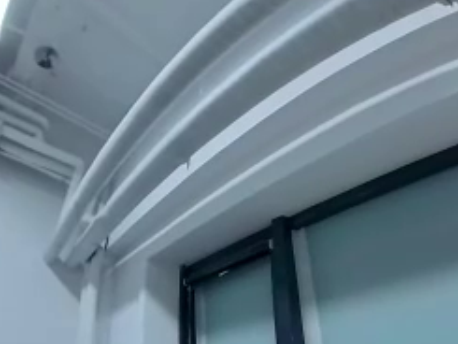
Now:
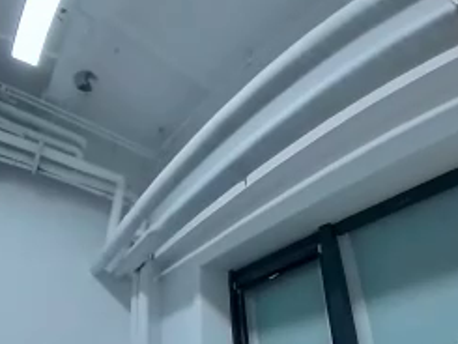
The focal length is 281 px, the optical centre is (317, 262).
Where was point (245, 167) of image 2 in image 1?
[190, 144]
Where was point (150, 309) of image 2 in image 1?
[98, 303]
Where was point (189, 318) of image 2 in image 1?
[134, 315]
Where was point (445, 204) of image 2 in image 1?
[414, 197]
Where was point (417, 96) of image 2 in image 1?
[382, 68]
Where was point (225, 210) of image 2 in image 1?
[173, 197]
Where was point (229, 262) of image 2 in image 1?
[180, 255]
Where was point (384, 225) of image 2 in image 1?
[344, 219]
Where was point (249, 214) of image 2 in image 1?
[199, 202]
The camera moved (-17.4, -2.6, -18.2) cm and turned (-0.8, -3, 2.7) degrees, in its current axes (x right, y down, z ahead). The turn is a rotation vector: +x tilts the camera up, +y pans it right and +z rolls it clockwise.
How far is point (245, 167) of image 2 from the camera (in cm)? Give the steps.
Same point in image 1: (190, 144)
Lens distortion: too large to triangulate
Depth ≈ 131.1 cm
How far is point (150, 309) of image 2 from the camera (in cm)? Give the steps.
Same point in image 1: (98, 303)
Lens distortion: too large to triangulate
Depth ≈ 210.7 cm
